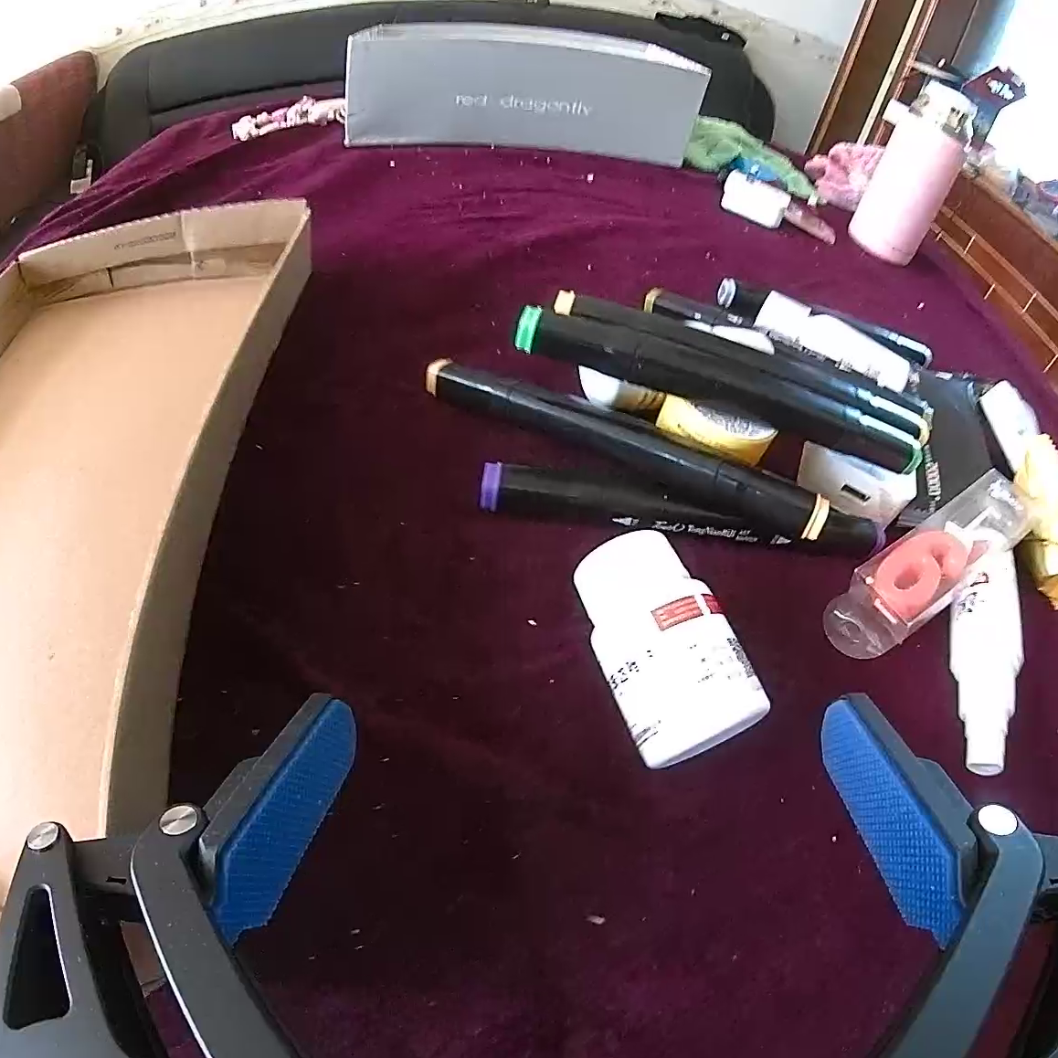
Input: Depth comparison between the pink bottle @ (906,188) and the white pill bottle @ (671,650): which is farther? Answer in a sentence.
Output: Of the pink bottle @ (906,188) and the white pill bottle @ (671,650), the more distant from the viewpoint is the pink bottle.
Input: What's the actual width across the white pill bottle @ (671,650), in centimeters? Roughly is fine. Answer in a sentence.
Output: The white pill bottle @ (671,650) has a width of 3 cm.
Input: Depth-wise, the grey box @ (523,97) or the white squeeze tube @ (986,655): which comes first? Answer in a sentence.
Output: From the camera's viewpoint, the closer of the grey box @ (523,97) and the white squeeze tube @ (986,655) is the white squeeze tube.
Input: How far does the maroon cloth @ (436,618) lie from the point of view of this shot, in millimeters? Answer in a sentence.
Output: From the lens, the maroon cloth @ (436,618) is about 148 mm away.
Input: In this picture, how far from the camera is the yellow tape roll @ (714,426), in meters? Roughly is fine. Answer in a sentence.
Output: From the lens, the yellow tape roll @ (714,426) is about 0.17 m away.
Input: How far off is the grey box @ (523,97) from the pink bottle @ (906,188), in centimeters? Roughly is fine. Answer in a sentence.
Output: The direct distance between the pink bottle @ (906,188) and the grey box @ (523,97) works out to 32 cm.
